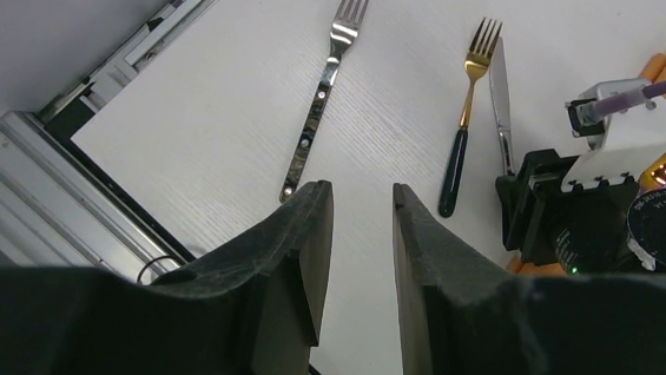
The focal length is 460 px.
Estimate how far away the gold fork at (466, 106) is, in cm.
44.6
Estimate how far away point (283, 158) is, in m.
0.420
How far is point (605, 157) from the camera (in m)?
0.283
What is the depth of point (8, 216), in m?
0.389
